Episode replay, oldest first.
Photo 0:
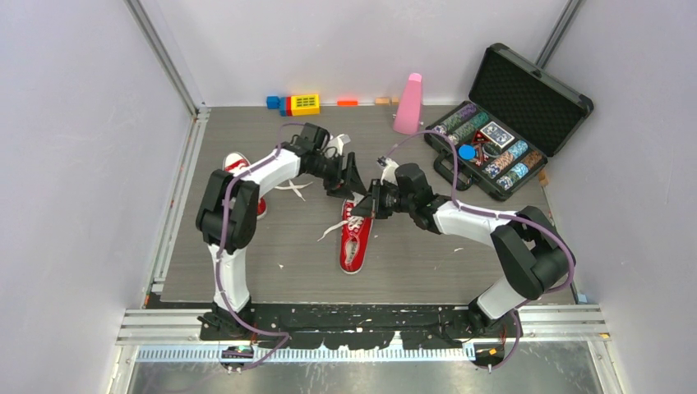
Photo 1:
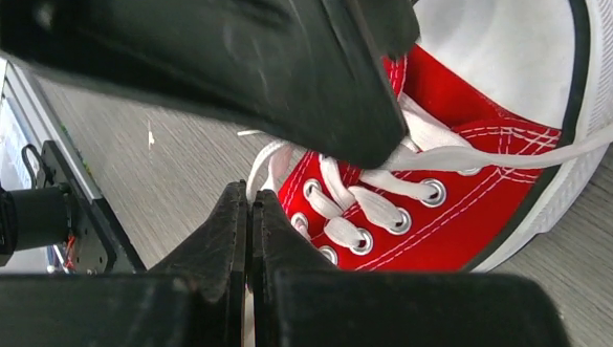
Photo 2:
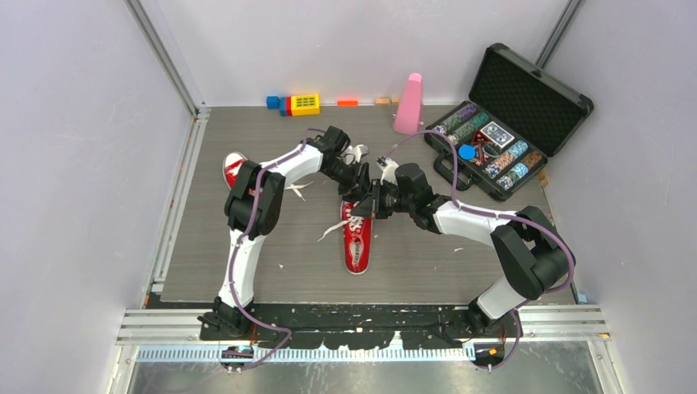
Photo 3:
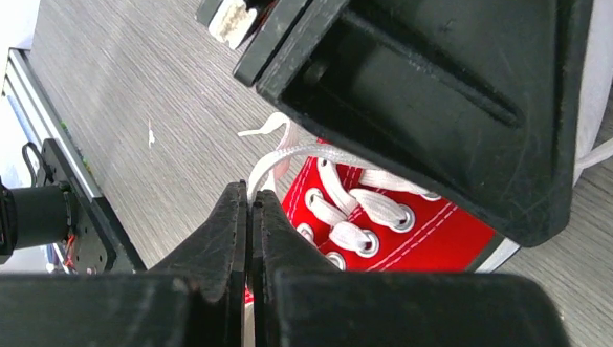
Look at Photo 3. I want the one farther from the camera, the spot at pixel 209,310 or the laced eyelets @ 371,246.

laced eyelets @ 371,246

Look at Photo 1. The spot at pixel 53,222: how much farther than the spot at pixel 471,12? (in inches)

12

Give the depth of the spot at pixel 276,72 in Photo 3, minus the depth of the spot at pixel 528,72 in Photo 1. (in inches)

-2

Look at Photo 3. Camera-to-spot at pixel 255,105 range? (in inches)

11

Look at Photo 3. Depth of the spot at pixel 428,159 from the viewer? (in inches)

4

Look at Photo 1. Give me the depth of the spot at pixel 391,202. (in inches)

7

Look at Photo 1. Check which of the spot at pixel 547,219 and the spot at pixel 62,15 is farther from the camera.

spot at pixel 547,219

